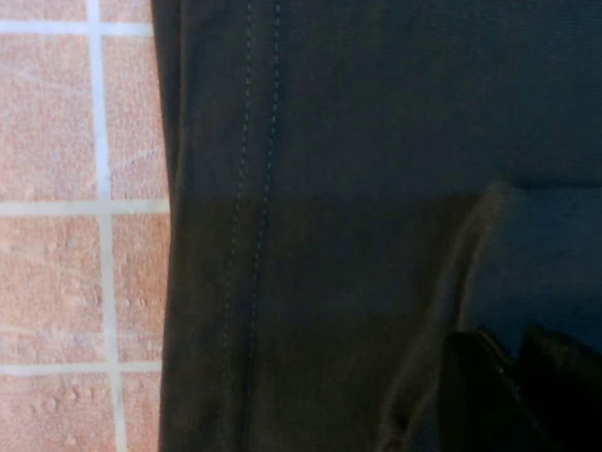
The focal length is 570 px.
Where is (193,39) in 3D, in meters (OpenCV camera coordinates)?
(-0.024, -0.041, 0.124)

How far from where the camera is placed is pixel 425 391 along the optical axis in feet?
0.45

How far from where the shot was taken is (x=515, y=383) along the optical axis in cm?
9.6

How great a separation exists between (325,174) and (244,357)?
4.9cm

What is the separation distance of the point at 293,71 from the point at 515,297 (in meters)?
0.07

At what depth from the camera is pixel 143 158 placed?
0.428 ft

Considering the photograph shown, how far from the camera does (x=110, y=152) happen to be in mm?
130

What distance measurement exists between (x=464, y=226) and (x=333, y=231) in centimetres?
3.1

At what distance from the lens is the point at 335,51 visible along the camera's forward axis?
0.13m

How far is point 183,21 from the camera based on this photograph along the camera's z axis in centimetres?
12.5

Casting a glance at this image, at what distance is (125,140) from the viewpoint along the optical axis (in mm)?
129

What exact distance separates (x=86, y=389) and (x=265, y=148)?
0.247 ft

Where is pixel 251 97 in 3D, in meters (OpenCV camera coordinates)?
(-0.011, -0.029, 0.128)

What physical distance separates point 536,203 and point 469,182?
16mm

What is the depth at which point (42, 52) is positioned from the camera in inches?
4.91

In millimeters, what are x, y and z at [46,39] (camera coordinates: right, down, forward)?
(-56, -41, 124)

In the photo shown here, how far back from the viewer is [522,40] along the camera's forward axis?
128mm

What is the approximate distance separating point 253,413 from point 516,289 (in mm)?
71
